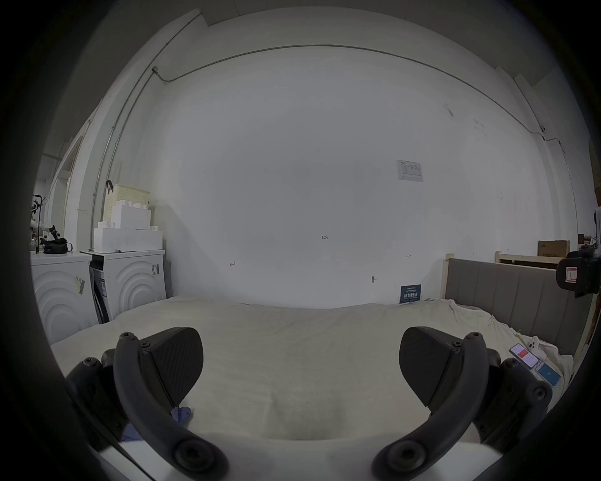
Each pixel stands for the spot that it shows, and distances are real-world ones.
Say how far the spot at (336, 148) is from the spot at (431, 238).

Approx. 96.6 centimetres

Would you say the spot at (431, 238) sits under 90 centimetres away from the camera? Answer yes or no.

No

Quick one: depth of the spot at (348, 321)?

Approx. 85.4 centimetres

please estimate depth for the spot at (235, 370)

Approx. 44.6 centimetres

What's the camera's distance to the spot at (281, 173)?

Approx. 118.9 centimetres

